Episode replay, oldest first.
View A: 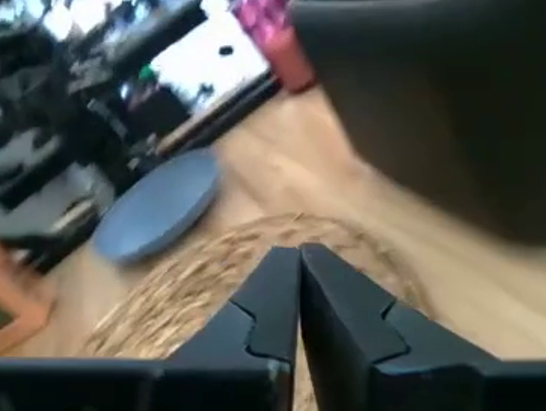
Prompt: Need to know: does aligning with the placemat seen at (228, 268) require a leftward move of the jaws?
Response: yes

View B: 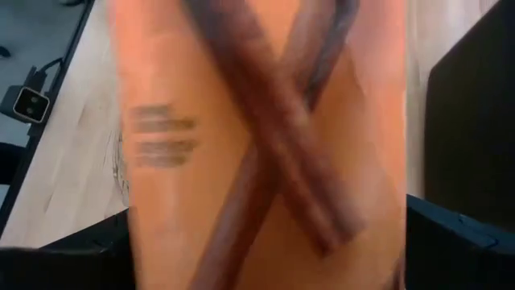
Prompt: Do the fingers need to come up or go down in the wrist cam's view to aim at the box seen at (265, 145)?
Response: up

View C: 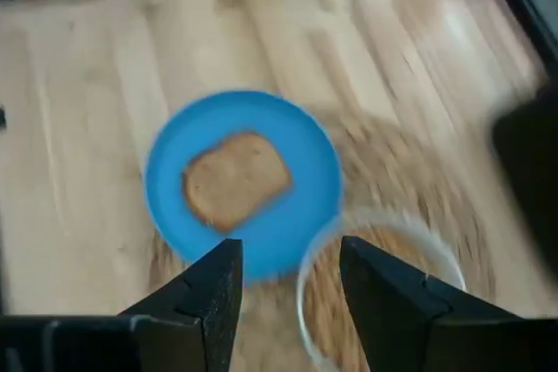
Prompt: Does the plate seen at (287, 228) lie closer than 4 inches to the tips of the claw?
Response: no

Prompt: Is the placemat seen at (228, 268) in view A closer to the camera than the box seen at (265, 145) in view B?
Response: no

